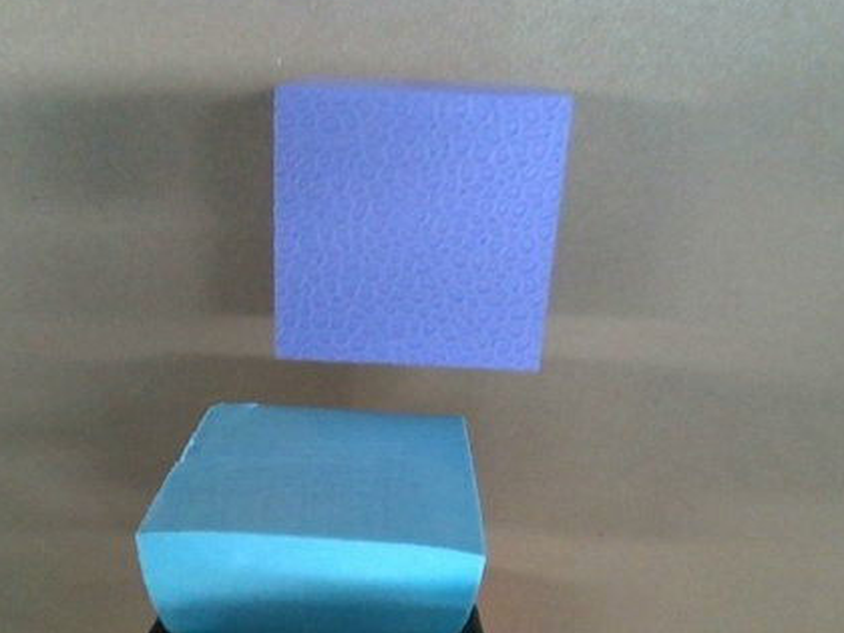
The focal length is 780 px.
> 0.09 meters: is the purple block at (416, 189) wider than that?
nope
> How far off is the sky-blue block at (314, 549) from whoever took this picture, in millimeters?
approx. 133 millimeters
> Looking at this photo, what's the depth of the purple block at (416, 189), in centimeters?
approx. 16.0 centimeters
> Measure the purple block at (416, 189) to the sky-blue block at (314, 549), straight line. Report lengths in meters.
approx. 0.075 meters
